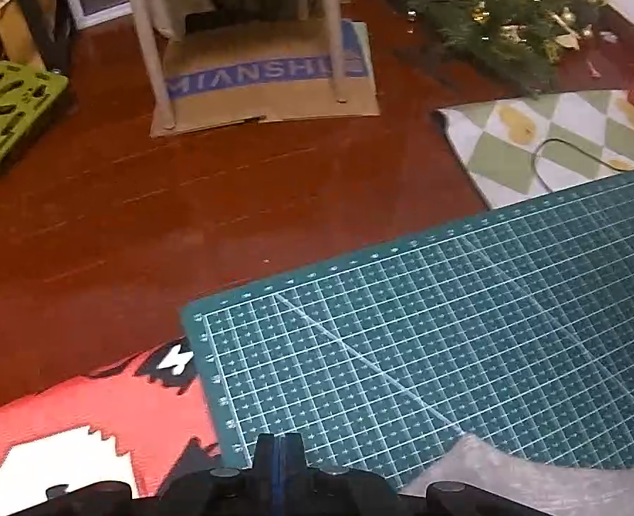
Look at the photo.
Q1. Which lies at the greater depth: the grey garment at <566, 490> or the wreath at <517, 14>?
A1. The wreath.

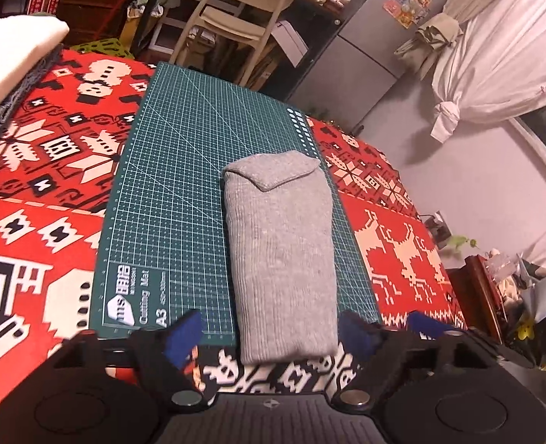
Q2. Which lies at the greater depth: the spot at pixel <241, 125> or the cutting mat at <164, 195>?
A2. The spot at pixel <241, 125>.

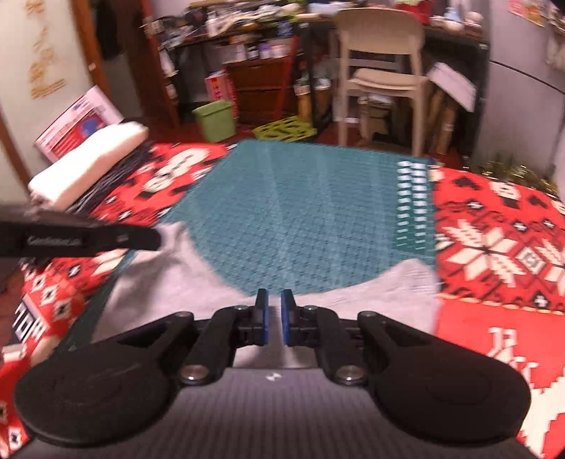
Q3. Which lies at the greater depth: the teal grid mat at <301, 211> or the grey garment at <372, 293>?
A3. The teal grid mat.

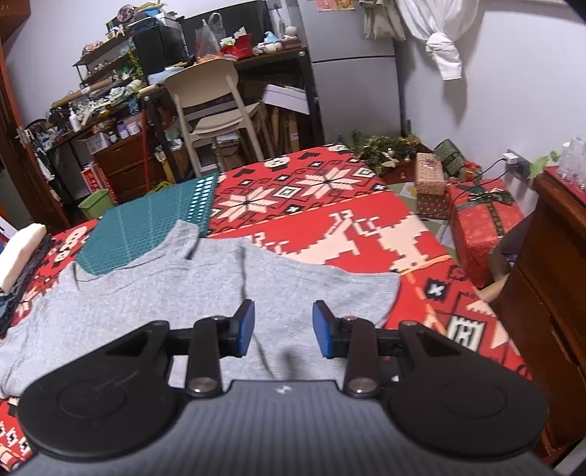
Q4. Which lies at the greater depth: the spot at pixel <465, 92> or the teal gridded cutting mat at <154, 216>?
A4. The spot at pixel <465, 92>.

